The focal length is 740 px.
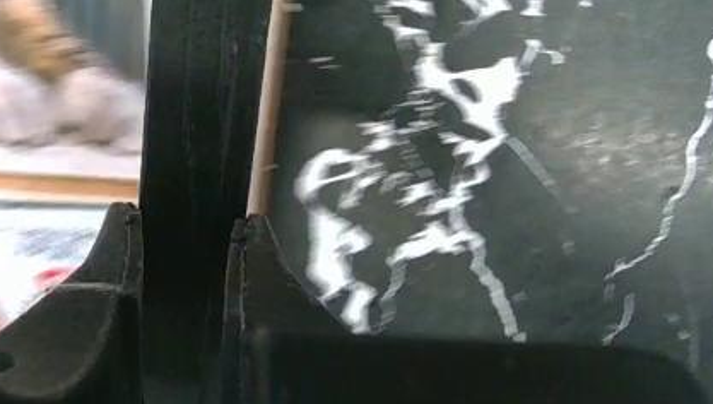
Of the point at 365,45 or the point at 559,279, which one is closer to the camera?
the point at 365,45

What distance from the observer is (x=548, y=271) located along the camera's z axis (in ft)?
0.794

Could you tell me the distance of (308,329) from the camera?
88 millimetres

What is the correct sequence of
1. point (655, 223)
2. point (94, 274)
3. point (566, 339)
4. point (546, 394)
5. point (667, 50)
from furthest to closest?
point (566, 339), point (655, 223), point (667, 50), point (94, 274), point (546, 394)

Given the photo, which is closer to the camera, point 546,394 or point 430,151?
point 546,394

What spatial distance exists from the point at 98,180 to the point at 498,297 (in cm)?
13.5

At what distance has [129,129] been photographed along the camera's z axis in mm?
231

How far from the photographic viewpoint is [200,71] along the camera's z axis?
0.122 metres

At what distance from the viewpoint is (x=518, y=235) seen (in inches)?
9.36

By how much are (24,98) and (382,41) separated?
0.117 metres

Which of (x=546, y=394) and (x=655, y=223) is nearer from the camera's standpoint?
(x=546, y=394)

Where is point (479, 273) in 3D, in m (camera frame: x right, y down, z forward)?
(0.037, 0.022, 0.244)

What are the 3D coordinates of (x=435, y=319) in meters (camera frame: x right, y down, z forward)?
(0.024, 0.038, 0.252)

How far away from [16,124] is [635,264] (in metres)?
0.200

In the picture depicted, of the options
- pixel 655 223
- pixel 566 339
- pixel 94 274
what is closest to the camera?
pixel 94 274

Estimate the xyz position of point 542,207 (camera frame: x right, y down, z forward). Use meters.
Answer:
(0.054, 0.001, 0.234)

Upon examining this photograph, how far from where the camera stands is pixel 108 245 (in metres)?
0.118

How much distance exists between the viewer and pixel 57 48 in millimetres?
222

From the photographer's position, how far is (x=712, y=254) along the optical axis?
23.6cm

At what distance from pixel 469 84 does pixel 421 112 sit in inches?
0.62

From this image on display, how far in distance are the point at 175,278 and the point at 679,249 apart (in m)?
0.163

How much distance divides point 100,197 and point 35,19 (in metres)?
0.062

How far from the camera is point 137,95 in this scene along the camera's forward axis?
0.741 ft
